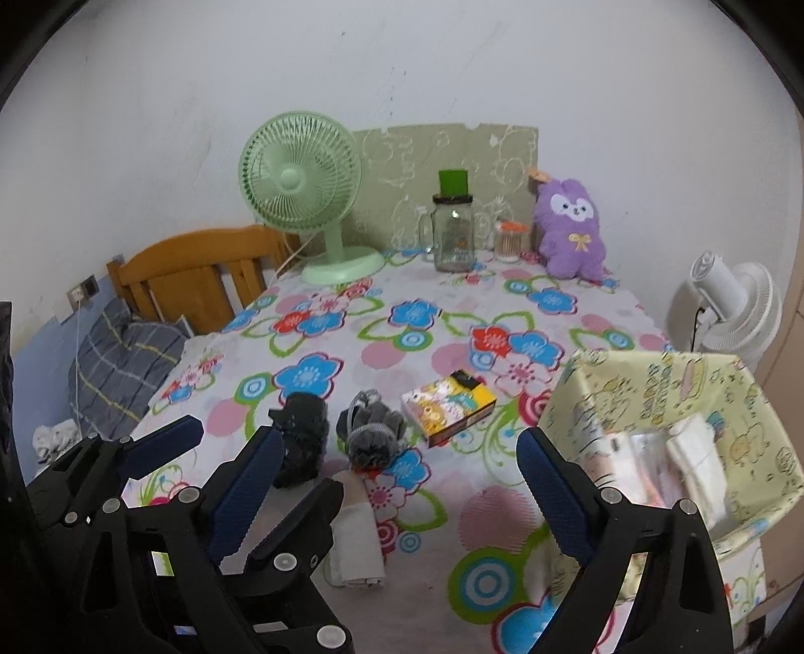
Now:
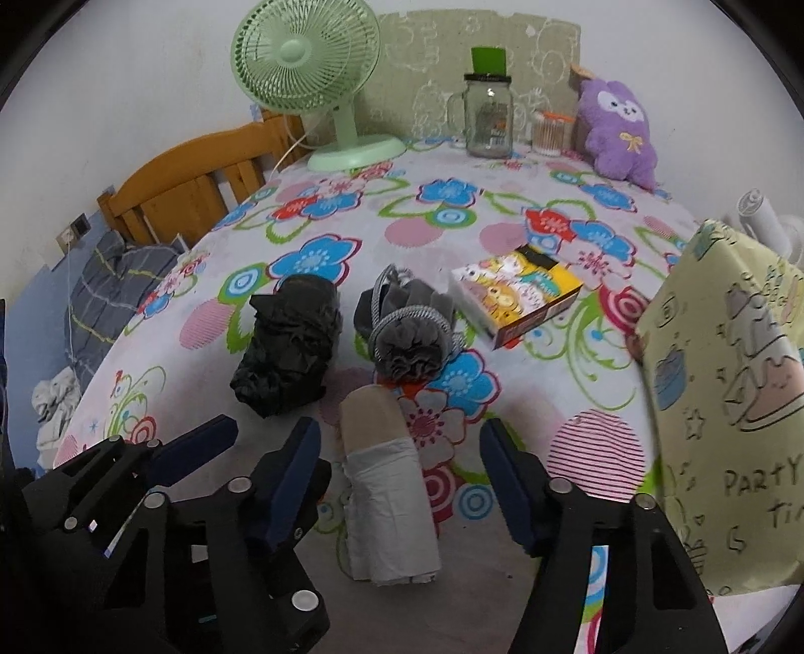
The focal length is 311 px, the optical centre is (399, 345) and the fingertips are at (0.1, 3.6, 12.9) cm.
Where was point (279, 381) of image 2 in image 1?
[288, 466]
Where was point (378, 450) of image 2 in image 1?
[348, 509]
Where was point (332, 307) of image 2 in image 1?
[322, 417]
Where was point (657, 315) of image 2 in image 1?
[547, 418]
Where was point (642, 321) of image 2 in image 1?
[540, 422]
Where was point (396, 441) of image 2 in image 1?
[360, 504]
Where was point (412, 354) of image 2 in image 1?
[370, 453]
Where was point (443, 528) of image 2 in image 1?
[389, 557]
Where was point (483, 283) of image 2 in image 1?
[422, 404]
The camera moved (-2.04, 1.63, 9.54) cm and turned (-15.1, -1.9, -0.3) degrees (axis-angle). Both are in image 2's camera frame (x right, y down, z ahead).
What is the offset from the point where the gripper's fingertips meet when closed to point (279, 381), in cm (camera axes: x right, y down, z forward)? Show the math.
In image 1: (288, 466)
Lens distortion: too large to triangulate
Depth by eye ≈ 14.6 cm
Right of the camera ≈ -6.0 cm
Down from the camera ≈ 1.8 cm
Offset = (right, down, depth) - fingertips = (-6.0, 1.8, 14.6) - (0.1, 3.6, 12.9) = (-6.1, -1.8, 1.7) cm
Between the fingers? no
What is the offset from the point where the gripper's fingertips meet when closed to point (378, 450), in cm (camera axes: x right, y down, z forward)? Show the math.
In image 1: (348, 509)
Lens distortion: too large to triangulate
Depth by eye ≈ 13.0 cm
Right of the camera ≈ -0.9 cm
Down from the camera ≈ 4.6 cm
Offset = (right, down, depth) - fingertips = (-0.9, 4.6, 13.0) - (0.1, 3.6, 12.9) = (-1.0, 1.0, 0.1) cm
Between the fingers? yes
